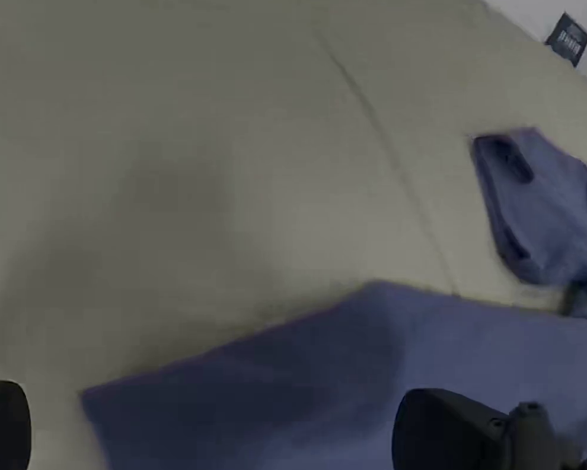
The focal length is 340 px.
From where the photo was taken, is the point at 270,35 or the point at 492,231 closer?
the point at 492,231

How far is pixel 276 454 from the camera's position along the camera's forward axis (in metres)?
0.10

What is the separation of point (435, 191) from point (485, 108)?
0.516 ft

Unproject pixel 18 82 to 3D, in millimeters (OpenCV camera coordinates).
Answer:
(-155, -92, 136)

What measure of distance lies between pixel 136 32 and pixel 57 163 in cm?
12.0

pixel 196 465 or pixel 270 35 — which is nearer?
pixel 196 465

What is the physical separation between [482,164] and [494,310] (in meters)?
0.11

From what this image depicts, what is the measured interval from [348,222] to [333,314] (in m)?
0.04

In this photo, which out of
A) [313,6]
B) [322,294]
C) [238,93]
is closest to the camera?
[322,294]

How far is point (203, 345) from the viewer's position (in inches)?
4.44

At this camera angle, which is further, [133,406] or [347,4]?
[347,4]

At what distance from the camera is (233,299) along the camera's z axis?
0.12 meters

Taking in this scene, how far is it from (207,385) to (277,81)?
0.17 meters

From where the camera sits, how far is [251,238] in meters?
0.14

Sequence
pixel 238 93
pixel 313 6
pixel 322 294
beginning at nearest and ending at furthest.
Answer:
pixel 322 294, pixel 238 93, pixel 313 6

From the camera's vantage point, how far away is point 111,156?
0.13 m

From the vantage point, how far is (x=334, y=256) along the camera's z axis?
148mm

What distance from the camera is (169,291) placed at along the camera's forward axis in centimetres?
11.7

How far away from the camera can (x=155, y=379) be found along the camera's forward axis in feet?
0.33

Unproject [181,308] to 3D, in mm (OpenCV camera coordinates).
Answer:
(-40, 27, 116)

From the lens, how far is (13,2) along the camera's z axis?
170 millimetres

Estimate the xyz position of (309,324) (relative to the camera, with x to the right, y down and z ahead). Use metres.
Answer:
(0.007, 0.035, 0.129)

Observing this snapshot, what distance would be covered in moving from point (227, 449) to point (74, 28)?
0.866 feet
